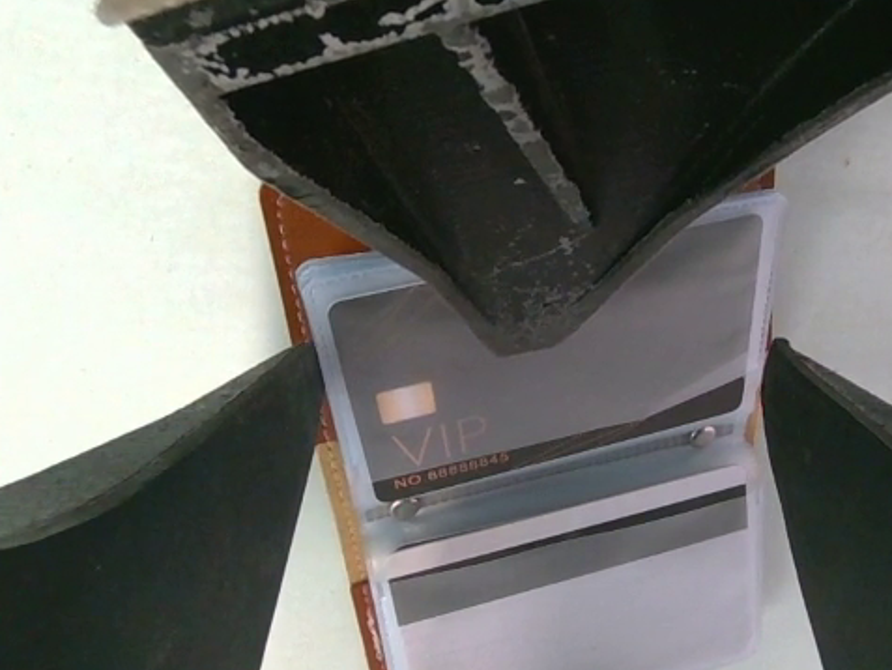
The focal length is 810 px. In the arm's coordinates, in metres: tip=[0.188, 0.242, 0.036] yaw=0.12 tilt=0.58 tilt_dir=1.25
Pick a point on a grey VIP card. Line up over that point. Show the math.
Grey VIP card: at (466, 412)
Spot straight below the gripper: (505, 306)
Gap right in the picture ≈ -0.011 m
Gap up in the picture ≈ -0.016 m
Picture right, in the arm's axes = (cos(yaw), sin(yaw)) = (cos(0.12), sin(0.12)) = (0.993, 0.120)
Picture up, in the arm's axes = (-sin(yaw), cos(yaw)) = (-0.120, 0.993)
Move = gap right · picture right + gap up · picture up = -0.011 · (0.993, 0.120) + (-0.016) · (-0.120, 0.993) = (-0.009, -0.017) m
Target = tip + move = (0.188, 0.242) + (-0.009, -0.017) = (0.179, 0.225) m
Length of the move = √((-0.009)² + (-0.017)²) = 0.019 m
Lined up already (within 0.02 m)? 0.019 < 0.02, so yes
